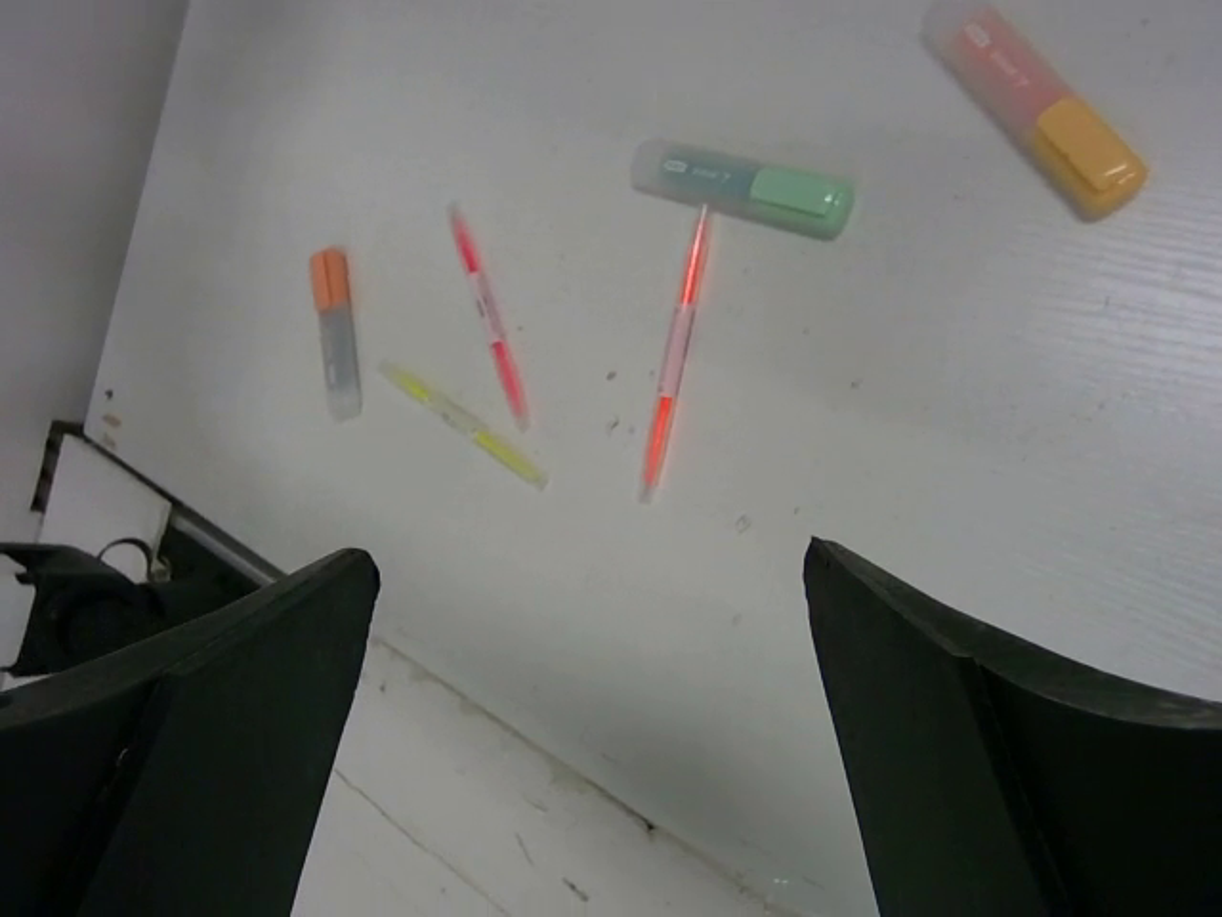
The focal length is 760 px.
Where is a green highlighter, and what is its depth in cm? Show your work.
Location: (787, 199)
Endpoints: (735, 215), (748, 161)
Size in pixels = √((748 - 735)² + (215 - 161)²) = 56 px
Real size ≈ 2.6 cm
Depth = focal length × real size / size in pixels = 760 × 2.6 / 56 = 35.3 cm
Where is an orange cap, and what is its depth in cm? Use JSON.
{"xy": [329, 266], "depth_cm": 51.2}
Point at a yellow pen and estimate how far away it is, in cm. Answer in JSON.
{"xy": [409, 383], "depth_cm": 48.2}
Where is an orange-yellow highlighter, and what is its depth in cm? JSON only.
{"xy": [1083, 157], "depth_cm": 28.9}
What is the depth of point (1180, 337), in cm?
28.3
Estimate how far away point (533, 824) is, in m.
0.413
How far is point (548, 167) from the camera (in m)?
0.437
